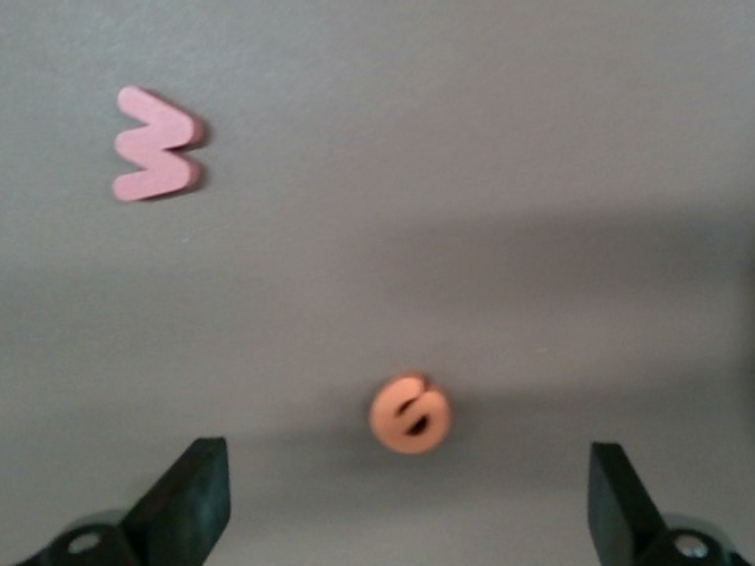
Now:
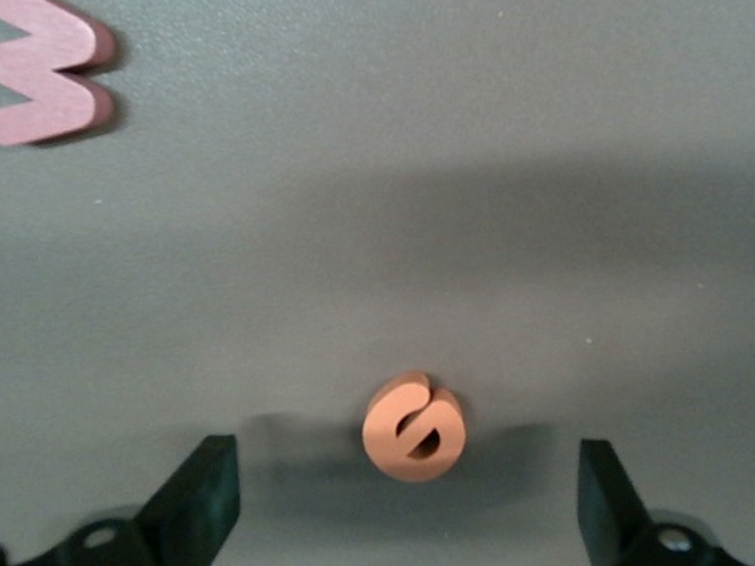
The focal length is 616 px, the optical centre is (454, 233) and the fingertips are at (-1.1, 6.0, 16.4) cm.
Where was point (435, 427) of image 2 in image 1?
[426, 413]
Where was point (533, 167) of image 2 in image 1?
[505, 220]
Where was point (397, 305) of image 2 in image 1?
[401, 320]
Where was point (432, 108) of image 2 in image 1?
[430, 177]
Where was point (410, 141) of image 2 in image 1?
[413, 201]
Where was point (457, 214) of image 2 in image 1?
[447, 254]
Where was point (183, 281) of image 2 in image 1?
[241, 300]
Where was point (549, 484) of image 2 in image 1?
[513, 457]
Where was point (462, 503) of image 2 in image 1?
[444, 471]
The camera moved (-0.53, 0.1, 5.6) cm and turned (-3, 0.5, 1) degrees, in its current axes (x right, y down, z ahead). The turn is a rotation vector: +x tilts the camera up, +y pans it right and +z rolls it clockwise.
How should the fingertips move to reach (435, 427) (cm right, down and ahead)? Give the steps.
In image 1: (426, 413)
Lens distortion: small
With the camera's turn undone = (426, 413) rotated by (3, -0.5, -1) degrees = (424, 379)
Shift in y = 379 - 427 = -48 px
Pixels from centre = 379 - 233 = 146 px
Depth = (focal length * move down - pixels from centre * move ahead) / shift = (616 * 0.1 - 146 * 5.6) / (-48) = (61.6 - 817.6) / (-48) = -756 / (-48) = 15.8 cm
Right of the camera = (x - centre x) * depth / focal length = (435 - 454) * 15.8 / 616 = -0.5 cm
Down from the camera = (y - centre y) * depth / focal length = (427 - 233) * 15.8 / 616 = 5.0 cm
From the fingertips = (right, down, depth) - fingertips = (-0.5, 5.0, 15.8) - (-1.1, 6.0, 16.4) = (0.6, -1.0, -0.6) cm
Between the fingers? maybe
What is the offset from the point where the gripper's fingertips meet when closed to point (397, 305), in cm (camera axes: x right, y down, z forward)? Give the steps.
In image 1: (401, 320)
Lens distortion: small
With the camera's turn undone = (401, 320) rotated by (3, -0.5, -1) degrees = (397, 288)
Shift in y = 288 - 305 = -17 px
Pixels from centre = 288 - 233 = 55 px
Depth = (focal length * move down - pixels from centre * move ahead) / shift = (616 * 0.1 - 55 * 5.6) / (-17) = (61.6 - 308) / (-17) = -246.4 / (-17) = 14.5 cm
Right of the camera = (x - centre x) * depth / focal length = (397 - 454) * 14.5 / 616 = -1.3 cm
Down from the camera = (y - centre y) * depth / focal length = (305 - 233) * 14.5 / 616 = 1.7 cm
From the fingertips = (right, down, depth) - fingertips = (-1.3, 1.7, 14.5) - (-1.1, 6.0, 16.4) = (-0.2, -4.3, -1.9) cm
Between the fingers? no
